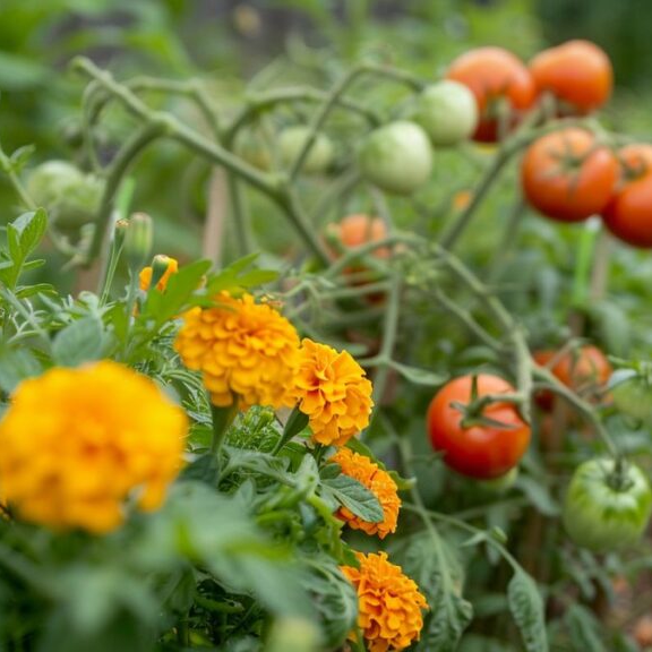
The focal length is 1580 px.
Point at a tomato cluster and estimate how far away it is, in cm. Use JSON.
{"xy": [592, 161], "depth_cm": 101.2}
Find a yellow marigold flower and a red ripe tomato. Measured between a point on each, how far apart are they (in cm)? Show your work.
Yellow marigold flower: pixel (86, 447), depth ≈ 56.6 cm
Red ripe tomato: pixel (477, 437), depth ≈ 87.7 cm
Difference in the image plane ≈ 16.0 cm
Depth difference = 87.7 - 56.6 = 31.1 cm
Straight-line distance = √(difference in the image plane² + depth difference²) = √(16.0² + 31.1²) = 35.0 cm
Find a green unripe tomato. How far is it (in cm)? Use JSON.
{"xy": [607, 505], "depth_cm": 88.2}
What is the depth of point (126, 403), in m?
0.569
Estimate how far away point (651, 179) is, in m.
1.025
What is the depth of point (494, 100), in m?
1.068
